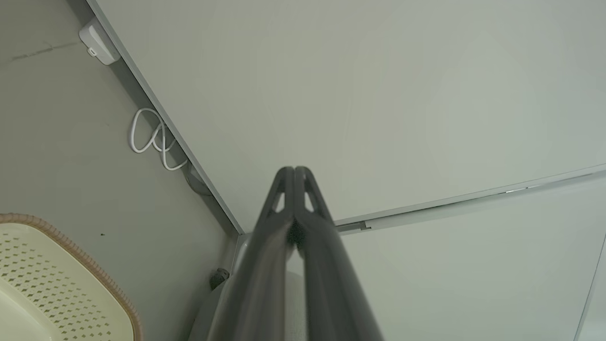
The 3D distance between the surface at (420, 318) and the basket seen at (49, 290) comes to 129.1 cm.
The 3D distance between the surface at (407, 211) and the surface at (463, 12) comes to 57.3 cm.
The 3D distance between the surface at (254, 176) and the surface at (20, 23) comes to 60.9 cm.
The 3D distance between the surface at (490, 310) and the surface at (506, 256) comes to 34.7 cm.
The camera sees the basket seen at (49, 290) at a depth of 39.9 cm.
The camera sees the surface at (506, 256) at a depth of 96.5 cm.
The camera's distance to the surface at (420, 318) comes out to 122.9 cm.
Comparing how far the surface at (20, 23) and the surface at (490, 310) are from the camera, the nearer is the surface at (20, 23).
